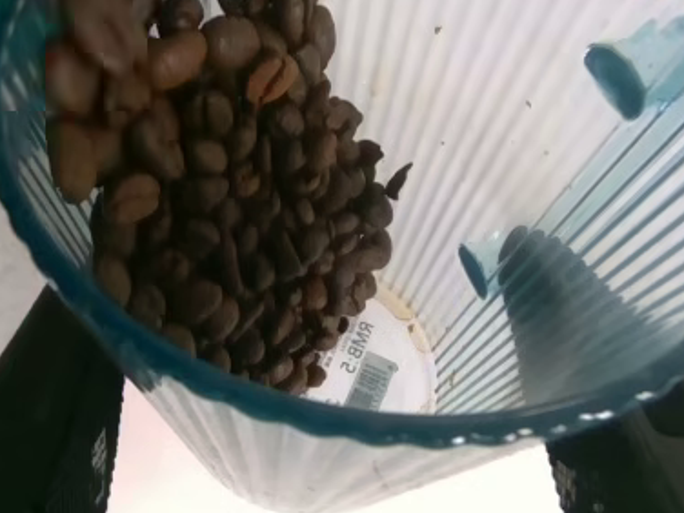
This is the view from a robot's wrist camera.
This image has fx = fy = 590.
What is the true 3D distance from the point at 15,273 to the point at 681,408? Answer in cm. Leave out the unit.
29.2
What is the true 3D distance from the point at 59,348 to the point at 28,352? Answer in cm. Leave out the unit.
0.4
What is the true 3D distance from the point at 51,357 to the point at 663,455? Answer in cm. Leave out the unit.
8.5
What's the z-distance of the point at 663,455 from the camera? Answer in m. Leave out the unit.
0.082
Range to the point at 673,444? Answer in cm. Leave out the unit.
8.3
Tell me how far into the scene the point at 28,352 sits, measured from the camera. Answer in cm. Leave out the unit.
8.2
